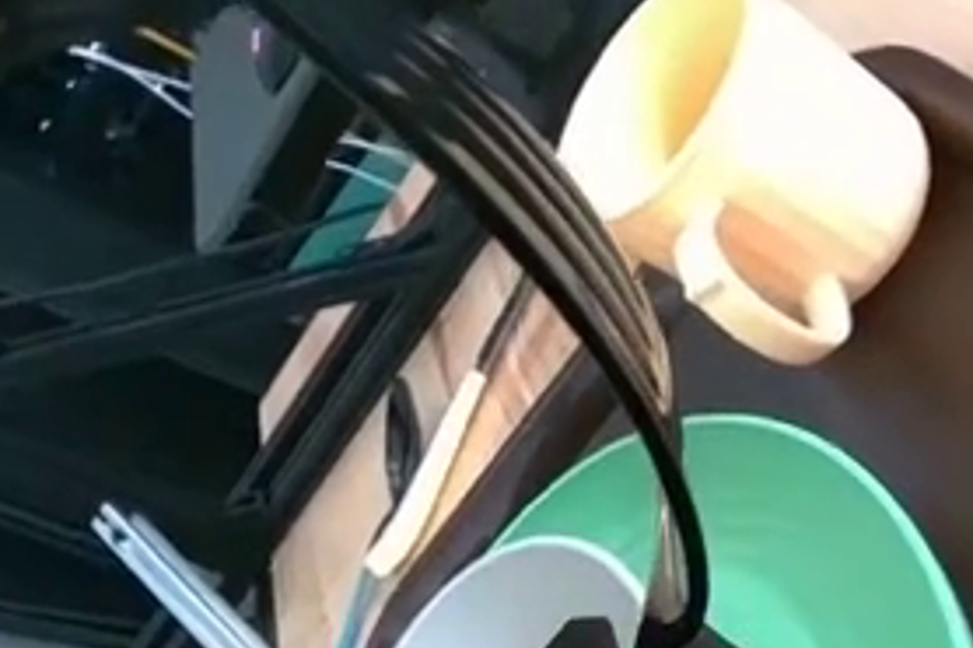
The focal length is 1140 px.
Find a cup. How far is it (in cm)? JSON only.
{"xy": [747, 152], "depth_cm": 31.0}
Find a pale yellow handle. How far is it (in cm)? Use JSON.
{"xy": [397, 544], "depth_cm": 56.9}
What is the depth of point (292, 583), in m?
0.679
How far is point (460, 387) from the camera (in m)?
0.566
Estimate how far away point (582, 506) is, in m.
0.389
